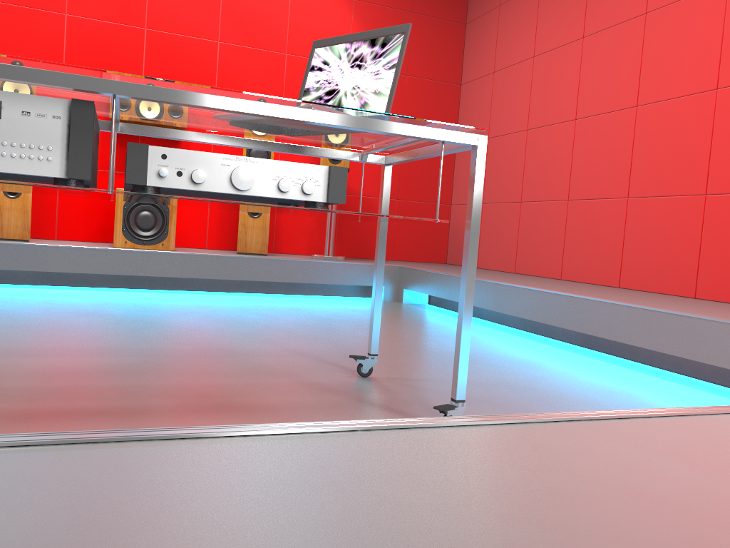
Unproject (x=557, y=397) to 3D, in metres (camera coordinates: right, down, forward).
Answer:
(0.57, 0.36, 1.86)

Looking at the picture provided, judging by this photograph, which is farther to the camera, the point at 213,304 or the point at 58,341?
the point at 213,304

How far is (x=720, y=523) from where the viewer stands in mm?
441

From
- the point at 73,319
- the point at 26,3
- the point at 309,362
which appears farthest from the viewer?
the point at 26,3

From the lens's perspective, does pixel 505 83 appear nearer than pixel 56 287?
No

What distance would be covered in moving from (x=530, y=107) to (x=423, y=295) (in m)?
1.50

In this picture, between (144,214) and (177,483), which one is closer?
(177,483)

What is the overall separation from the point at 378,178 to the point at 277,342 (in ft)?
9.44

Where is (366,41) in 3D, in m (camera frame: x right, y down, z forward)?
(0.00, -0.61, 1.67)

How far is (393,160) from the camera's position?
1.83 metres

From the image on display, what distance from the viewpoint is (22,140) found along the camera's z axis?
3.68ft

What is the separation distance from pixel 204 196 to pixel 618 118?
2.87 m

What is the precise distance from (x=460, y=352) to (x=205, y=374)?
793 millimetres

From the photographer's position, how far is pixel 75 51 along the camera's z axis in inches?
167

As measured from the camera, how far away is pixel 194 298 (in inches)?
144

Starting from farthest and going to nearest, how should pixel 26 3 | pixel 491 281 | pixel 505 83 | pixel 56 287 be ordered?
pixel 505 83
pixel 26 3
pixel 56 287
pixel 491 281

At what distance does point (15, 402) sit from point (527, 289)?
2.22 meters

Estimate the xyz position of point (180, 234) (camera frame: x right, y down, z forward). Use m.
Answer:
(-1.34, -0.29, 4.57)

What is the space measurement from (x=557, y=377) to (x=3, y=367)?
1710mm

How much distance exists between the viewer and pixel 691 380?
2.29 metres

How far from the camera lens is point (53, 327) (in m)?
2.39

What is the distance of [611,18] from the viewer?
12.1 feet

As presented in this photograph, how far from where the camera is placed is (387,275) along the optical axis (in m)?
4.33
